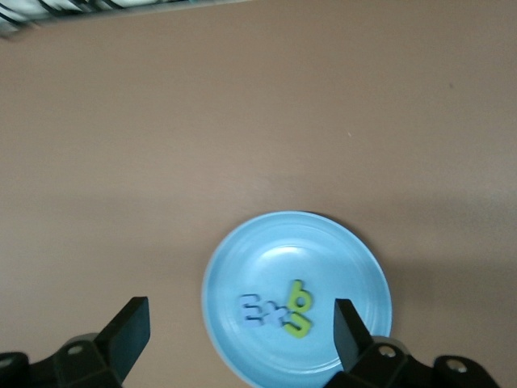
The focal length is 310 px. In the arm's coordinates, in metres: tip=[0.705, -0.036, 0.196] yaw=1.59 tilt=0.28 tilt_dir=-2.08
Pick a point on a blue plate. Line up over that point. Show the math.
Blue plate: at (277, 274)
Going straight down, the gripper lands at: (294, 261)
Error right in the picture: about -0.019 m
Error up in the picture: about -0.015 m
Picture right, in the arm's axes = (cos(yaw), sin(yaw)) = (cos(1.59), sin(1.59)) = (-0.019, 1.000)
Picture up, in the arm's axes = (-sin(yaw), cos(yaw)) = (-1.000, -0.019)
Move = error right * picture right + error up * picture up = -0.019 * (-0.019, 1.000) + (-0.015) * (-1.000, -0.019) = (0.015, -0.019) m
Goal = tip + move = (0.705, -0.036) + (0.015, -0.019) = (0.720, -0.055) m
Length of the move = sqrt(0.015^2 + (-0.019)^2) = 0.024 m
Lined up already (within 0.02 m)? 0.024 >= 0.02, so no
